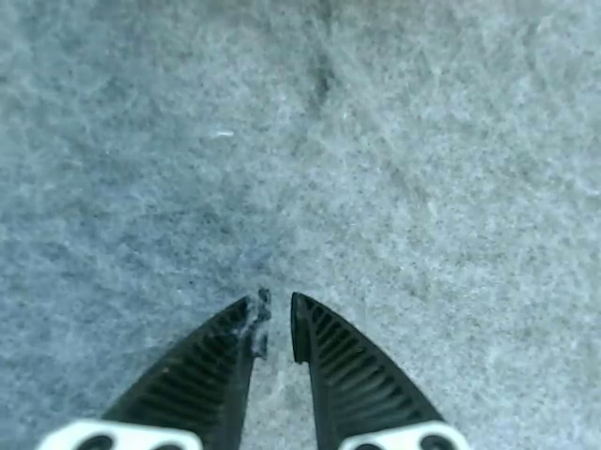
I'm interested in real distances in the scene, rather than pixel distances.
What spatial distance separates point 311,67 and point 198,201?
56 mm

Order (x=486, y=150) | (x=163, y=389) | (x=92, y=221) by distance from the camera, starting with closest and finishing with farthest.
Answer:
(x=163, y=389) < (x=92, y=221) < (x=486, y=150)

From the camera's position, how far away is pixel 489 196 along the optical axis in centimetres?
14.4

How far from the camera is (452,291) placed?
14.0 centimetres

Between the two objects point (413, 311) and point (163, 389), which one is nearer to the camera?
point (163, 389)

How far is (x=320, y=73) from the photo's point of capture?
5.42 inches

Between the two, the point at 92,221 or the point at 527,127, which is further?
the point at 527,127

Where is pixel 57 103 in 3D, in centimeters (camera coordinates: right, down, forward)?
(-7.4, -3.6, 12.4)

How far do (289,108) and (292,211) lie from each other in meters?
0.033

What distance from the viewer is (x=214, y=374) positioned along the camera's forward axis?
91 mm

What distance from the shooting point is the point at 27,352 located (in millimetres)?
117

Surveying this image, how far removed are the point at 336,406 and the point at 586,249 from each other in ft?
0.378

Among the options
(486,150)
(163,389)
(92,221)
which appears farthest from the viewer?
(486,150)

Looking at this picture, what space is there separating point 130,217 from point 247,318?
0.048 metres

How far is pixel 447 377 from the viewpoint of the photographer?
13.8 cm

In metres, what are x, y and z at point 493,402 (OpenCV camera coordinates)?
(0.060, 0.058, 0.140)

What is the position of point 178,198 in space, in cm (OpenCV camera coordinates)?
(-4.0, -0.8, 12.7)

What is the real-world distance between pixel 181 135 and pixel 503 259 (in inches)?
4.42

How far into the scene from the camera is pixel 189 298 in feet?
0.412

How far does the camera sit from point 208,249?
0.128m

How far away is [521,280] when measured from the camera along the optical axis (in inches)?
5.67

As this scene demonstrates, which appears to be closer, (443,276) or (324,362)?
(324,362)

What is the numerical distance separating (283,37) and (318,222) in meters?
0.061
